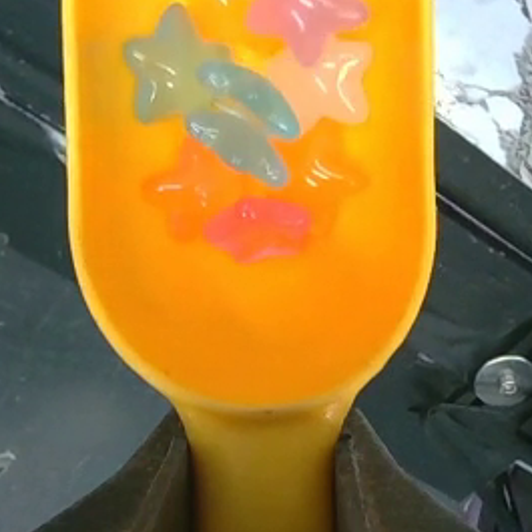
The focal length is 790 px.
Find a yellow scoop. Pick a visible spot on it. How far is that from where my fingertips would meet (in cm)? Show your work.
Where the fingertips would meet: at (274, 424), depth ~ 14.9 cm
Yellow scoop: at (247, 9), depth ~ 13.0 cm
Forward = object depth - fingertip depth = 13.0 - 14.9 = -1.9 cm
Right of the fingertips ~ -0.4 cm
Down from the fingertips ~ -7.1 cm
Distance = sqrt(forward**2 + right**2 + down**2) = sqrt((-1.9)**2 + (-0.4)**2 + (-7.1)**2) = 7.4 cm
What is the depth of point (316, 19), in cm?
13.1
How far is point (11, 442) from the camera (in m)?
0.415
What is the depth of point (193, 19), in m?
0.130
